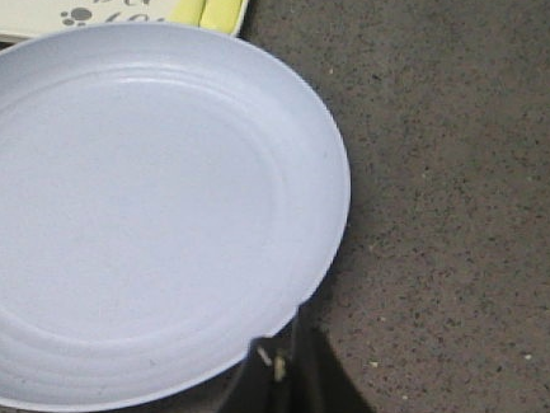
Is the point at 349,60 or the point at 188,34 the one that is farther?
the point at 349,60

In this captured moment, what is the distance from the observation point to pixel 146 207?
327 millimetres

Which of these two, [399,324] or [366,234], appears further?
[366,234]

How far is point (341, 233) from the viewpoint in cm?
28.1

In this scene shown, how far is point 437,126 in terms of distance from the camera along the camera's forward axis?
0.361m

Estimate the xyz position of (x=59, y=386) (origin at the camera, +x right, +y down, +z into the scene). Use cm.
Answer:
(-8.8, 7.3, 25.6)

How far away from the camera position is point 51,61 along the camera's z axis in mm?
360

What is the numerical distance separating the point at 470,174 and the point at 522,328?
0.090 m

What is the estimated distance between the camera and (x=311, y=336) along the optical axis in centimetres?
11.3

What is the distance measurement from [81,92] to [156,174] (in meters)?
0.073

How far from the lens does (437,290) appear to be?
29.9 centimetres

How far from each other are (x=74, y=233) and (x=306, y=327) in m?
0.133

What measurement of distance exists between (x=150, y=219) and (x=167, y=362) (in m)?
0.083

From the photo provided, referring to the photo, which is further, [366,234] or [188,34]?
[188,34]

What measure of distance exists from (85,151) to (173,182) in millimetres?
55

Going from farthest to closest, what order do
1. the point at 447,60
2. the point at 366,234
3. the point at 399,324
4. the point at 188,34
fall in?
the point at 447,60 > the point at 188,34 > the point at 366,234 > the point at 399,324

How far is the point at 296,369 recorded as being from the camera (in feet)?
0.320

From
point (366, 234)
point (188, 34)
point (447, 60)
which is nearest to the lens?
point (366, 234)

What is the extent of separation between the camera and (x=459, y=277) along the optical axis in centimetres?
30.3

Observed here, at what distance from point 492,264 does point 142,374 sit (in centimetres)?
17.3

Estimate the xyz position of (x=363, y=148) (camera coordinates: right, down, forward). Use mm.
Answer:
(50, -33, 352)

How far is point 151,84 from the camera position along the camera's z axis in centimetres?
36.8

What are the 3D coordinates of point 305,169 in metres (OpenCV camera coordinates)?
(0.016, -0.019, 0.325)
